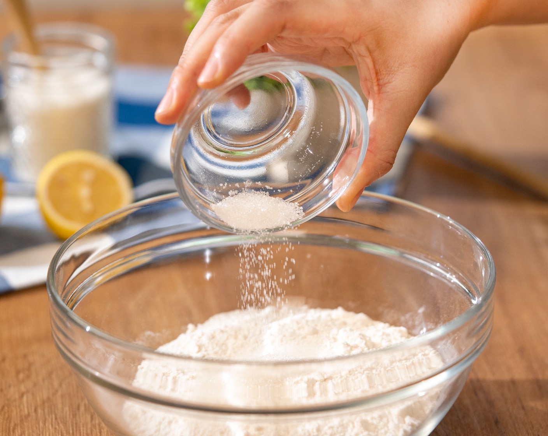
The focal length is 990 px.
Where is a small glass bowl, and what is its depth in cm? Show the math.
Pixel: (270, 139)
Edges: (171, 166), (365, 111)
Size in pixels = √((365 − 171)² + (166 − 111)²) = 202 px
Actual size ≈ 9.4 cm
Depth = focal length × actual size ÷ size in pixels = 990 × 9.4 ÷ 202 = 46.1 cm
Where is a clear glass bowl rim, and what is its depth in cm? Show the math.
Pixel: (220, 363)
Edges: (49, 294), (490, 297)
Size in pixels = √((490 − 49)² + (297 − 294)²) = 441 px
Actual size ≈ 18.2 cm
Depth = focal length × actual size ÷ size in pixels = 990 × 18.2 ÷ 441 = 40.9 cm
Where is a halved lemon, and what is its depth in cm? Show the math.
Pixel: (80, 190)
Edges: (39, 206), (126, 173)
Size in pixels = √((126 − 39)² + (206 − 173)²) = 93 px
Actual size ≈ 6.2 cm
Depth = focal length × actual size ÷ size in pixels = 990 × 6.2 ÷ 93 = 66.0 cm
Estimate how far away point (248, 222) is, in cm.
46.0
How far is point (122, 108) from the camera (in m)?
0.844
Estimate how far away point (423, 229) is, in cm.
50.3
